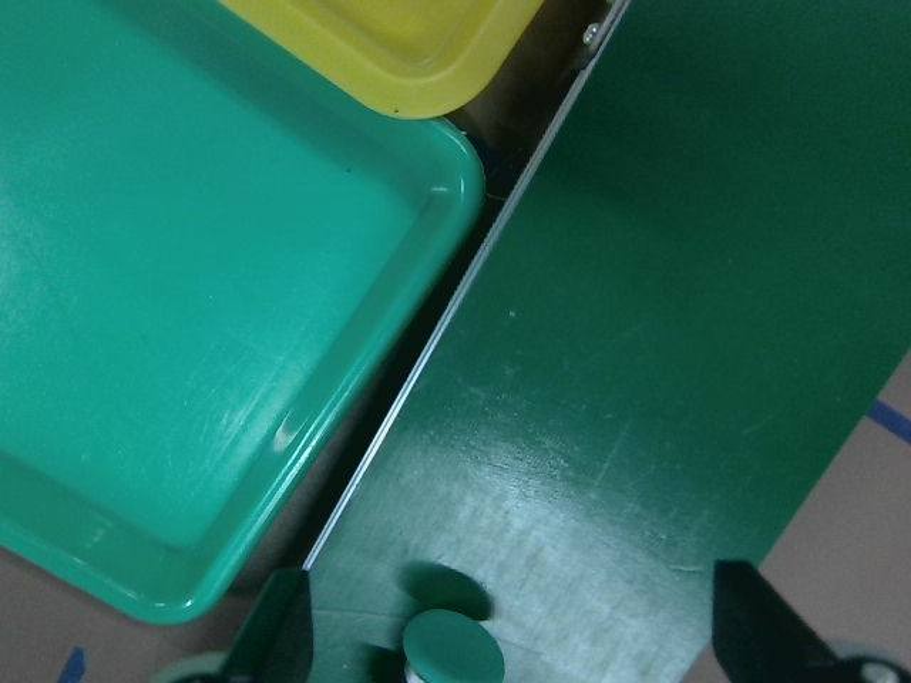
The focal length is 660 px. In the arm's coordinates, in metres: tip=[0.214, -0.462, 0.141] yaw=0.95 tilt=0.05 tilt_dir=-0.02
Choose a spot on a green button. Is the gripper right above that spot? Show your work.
Green button: at (450, 648)
Spot straight below the gripper: (485, 468)
Error right in the picture: about -0.014 m
Error up in the picture: about -0.067 m
Picture right, in the arm's axes = (cos(yaw), sin(yaw)) = (cos(0.95), sin(0.95)) = (0.582, 0.813)
Picture up, in the arm's axes = (-sin(yaw), cos(yaw)) = (-0.813, 0.582)
Move = error right * picture right + error up * picture up = -0.014 * (0.582, 0.813) + (-0.067) * (-0.813, 0.582) = (0.046, -0.050) m
New position = tip + move = (0.214, -0.462) + (0.046, -0.050) = (0.260, -0.512) m
Distance to move = sqrt(0.046^2 + (-0.050)^2) = 0.068 m
Lined up (within 0.02 m)? 0.068 >= 0.02, so no
